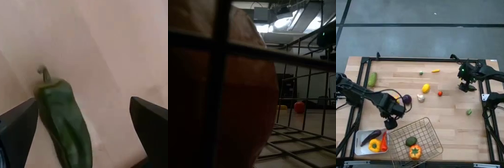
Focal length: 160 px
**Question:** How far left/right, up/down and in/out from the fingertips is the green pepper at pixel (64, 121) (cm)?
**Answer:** 1.3 cm to the left, 3.6 cm down and 3.5 cm forward to reach the green pepper at pixel (64, 121).

